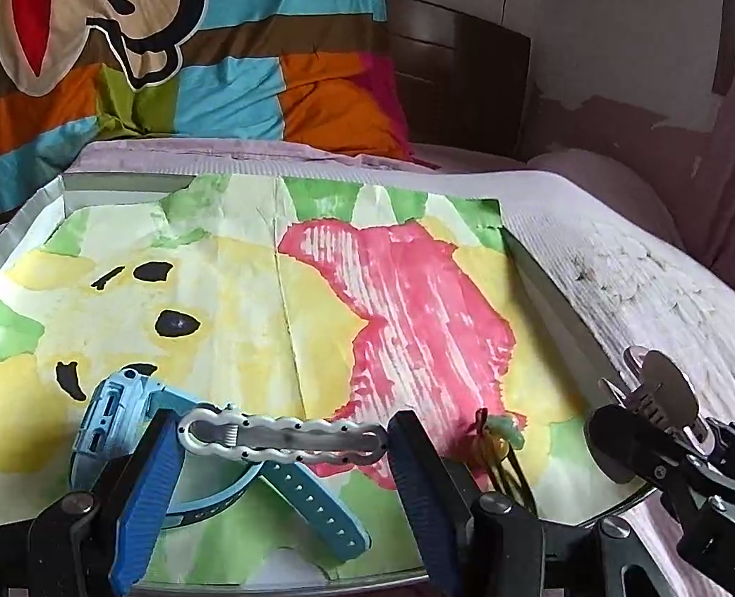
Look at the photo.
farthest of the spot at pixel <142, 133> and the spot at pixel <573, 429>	the spot at pixel <142, 133>
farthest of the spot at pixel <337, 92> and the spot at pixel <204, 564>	the spot at pixel <337, 92>
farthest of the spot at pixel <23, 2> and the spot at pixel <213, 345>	the spot at pixel <23, 2>
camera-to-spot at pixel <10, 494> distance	4.2 inches
